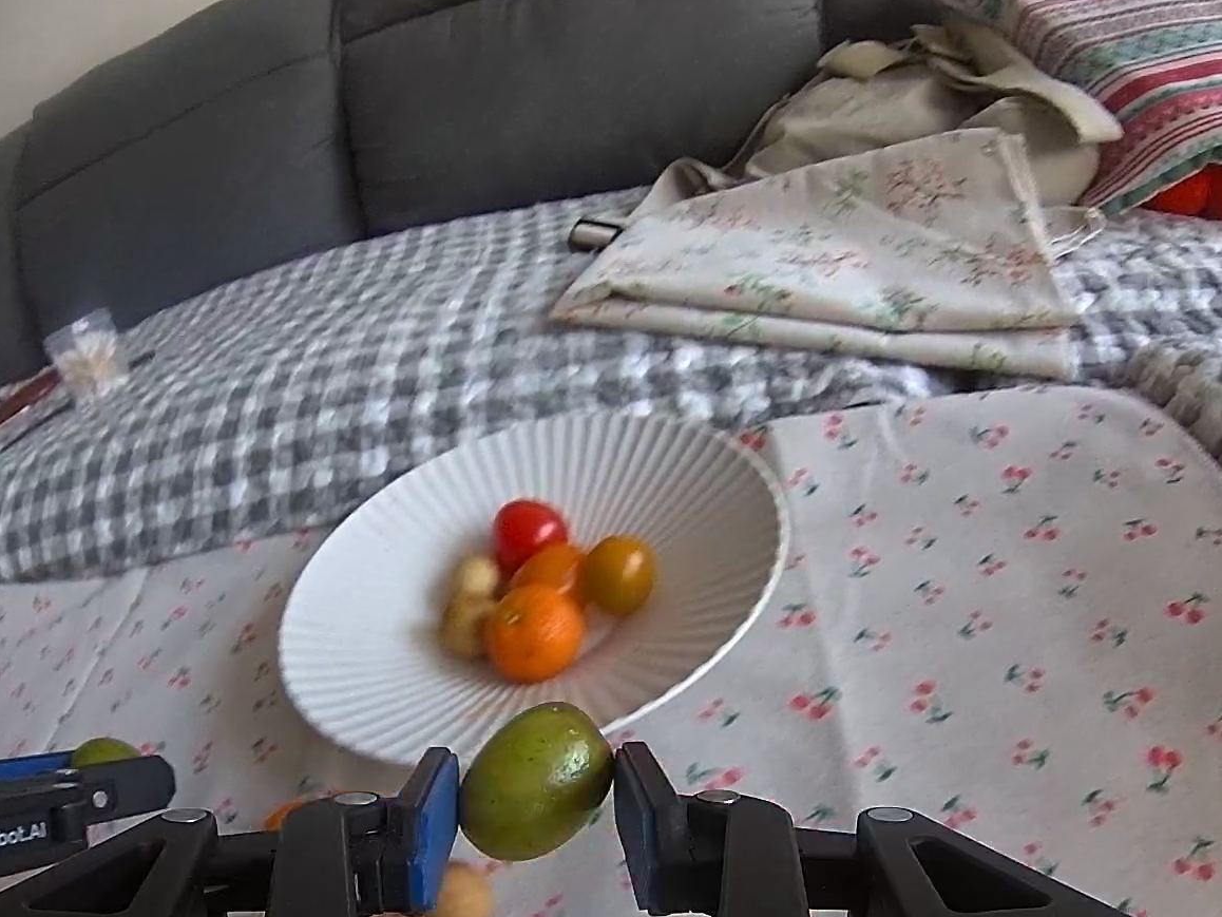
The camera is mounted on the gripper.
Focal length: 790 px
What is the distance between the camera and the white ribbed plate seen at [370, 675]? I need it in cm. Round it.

From the viewpoint of this photo, the white ribbed plate seen at [370, 675] is 32 cm away.

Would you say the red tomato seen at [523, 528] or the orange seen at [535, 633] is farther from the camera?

Out of the red tomato seen at [523, 528] and the orange seen at [535, 633], the one further from the camera is the red tomato.

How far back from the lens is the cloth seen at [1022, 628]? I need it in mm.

Looking through the camera, the cloth seen at [1022, 628] is about 263 mm away.

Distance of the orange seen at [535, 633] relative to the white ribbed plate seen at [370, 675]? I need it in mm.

The white ribbed plate seen at [370, 675] and the orange seen at [535, 633] are 75 mm apart.

